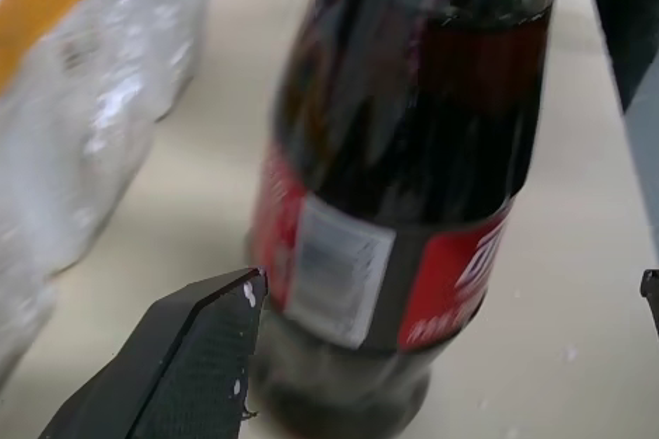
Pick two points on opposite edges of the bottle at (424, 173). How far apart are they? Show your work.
Actual span ~ 5.1 cm
Edges: (271, 145), (518, 191)
Span in the image = sqrt((518 - 271)**2 + (191 - 145)**2) = 251 px
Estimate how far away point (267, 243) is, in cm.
12.2
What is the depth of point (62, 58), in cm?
14.6
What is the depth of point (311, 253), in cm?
11.2
